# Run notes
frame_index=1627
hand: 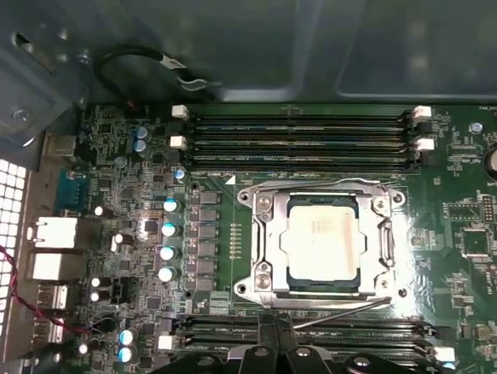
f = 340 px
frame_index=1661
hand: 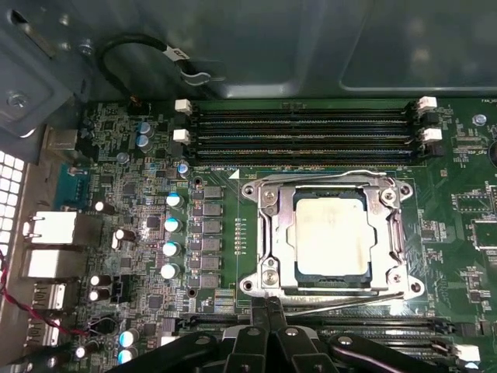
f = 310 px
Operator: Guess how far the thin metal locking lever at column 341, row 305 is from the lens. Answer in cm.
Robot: 16.9 cm
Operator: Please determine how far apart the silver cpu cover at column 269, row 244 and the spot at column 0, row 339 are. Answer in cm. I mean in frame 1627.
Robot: 14.5 cm
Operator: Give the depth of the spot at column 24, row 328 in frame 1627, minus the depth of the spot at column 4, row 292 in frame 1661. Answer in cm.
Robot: 3.5 cm
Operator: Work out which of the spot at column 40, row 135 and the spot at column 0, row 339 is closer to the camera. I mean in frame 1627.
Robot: the spot at column 0, row 339
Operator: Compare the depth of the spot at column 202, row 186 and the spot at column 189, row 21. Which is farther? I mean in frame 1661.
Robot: the spot at column 202, row 186
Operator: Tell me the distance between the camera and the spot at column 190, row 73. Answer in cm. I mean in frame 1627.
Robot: 20.0 cm
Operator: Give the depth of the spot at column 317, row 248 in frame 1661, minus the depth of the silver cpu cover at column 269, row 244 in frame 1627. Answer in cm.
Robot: -2.7 cm
